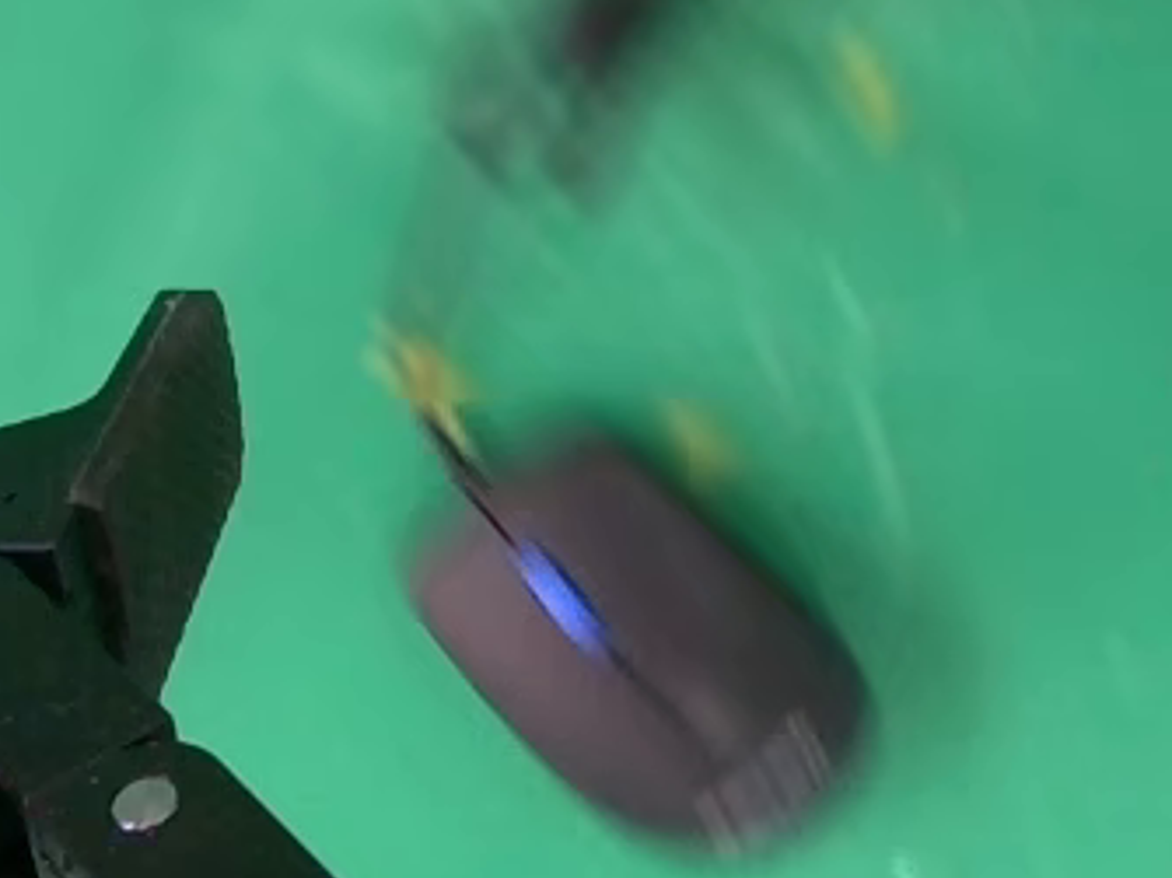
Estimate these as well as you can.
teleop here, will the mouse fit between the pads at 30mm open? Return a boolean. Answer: False
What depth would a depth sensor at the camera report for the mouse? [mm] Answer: 319
